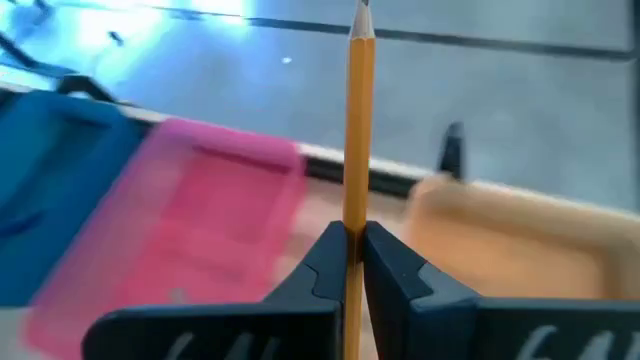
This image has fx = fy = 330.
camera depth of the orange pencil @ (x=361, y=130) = 9 centimeters.
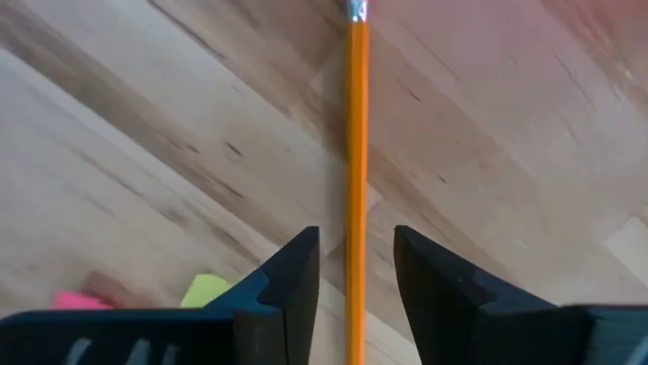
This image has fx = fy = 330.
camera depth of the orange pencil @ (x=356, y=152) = 12 centimeters.
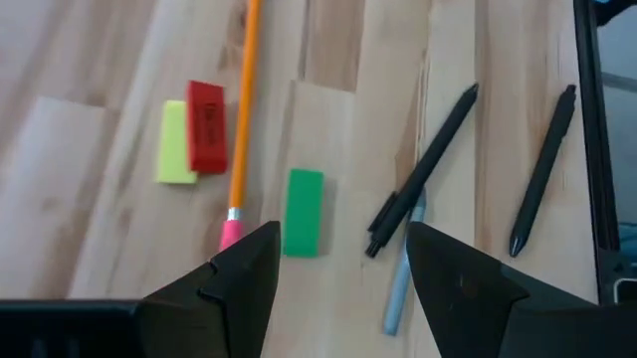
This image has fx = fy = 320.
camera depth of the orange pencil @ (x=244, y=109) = 19 centimeters.
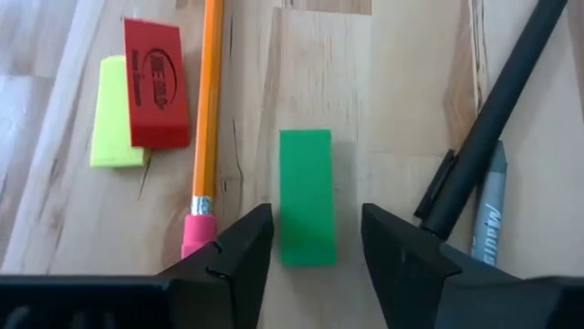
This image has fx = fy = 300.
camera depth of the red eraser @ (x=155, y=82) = 11 centimeters.
